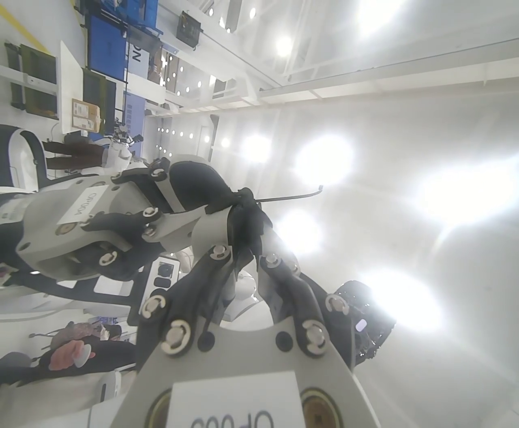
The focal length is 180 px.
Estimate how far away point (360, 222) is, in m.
2.196
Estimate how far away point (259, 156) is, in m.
3.576
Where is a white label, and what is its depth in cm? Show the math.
Position in the image: (267, 400)
Edges: (170, 399), (300, 399)
Size in pixels = 300 − 170 = 130 px
Real size ≈ 3.7 cm
Depth = focal length × real size ÷ size in pixels = 180 × 3.7 ÷ 130 = 5.1 cm
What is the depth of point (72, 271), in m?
0.131
